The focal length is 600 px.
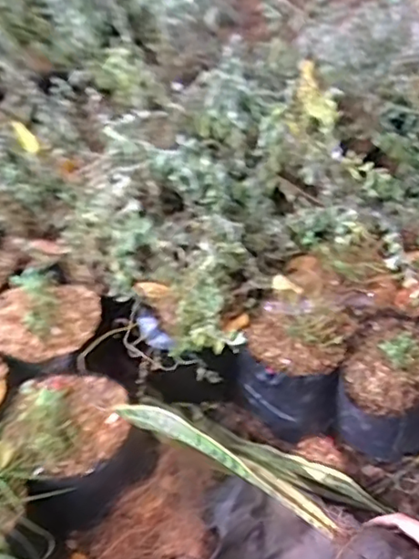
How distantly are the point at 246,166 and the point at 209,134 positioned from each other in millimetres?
69

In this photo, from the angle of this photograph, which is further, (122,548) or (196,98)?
(196,98)

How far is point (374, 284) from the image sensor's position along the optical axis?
2.644 ft

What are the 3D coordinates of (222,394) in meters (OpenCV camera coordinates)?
(0.019, 0.169, 0.862)

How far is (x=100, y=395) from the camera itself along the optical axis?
0.719 metres

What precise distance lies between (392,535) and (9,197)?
2.296 feet

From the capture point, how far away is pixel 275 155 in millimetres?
864

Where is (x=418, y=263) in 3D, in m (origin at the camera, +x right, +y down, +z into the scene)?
(0.282, -0.022, 0.790)

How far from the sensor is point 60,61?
1127mm

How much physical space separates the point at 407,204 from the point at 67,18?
66.3cm

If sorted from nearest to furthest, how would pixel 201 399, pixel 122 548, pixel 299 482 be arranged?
pixel 122 548 → pixel 299 482 → pixel 201 399

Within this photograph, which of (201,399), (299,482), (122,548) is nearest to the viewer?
(122,548)

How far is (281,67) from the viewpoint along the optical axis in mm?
985

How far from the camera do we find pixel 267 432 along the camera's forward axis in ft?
2.697

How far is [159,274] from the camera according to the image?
814 millimetres

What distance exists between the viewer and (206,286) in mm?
744

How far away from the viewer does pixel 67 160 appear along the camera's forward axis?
955 mm

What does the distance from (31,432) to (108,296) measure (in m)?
0.212

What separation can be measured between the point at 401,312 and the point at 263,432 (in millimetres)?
256

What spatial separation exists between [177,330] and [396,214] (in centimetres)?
32.9

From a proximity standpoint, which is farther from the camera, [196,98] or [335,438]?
[196,98]

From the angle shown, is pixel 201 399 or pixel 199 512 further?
pixel 201 399

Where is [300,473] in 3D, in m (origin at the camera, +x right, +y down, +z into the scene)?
(0.121, 0.262, 0.771)
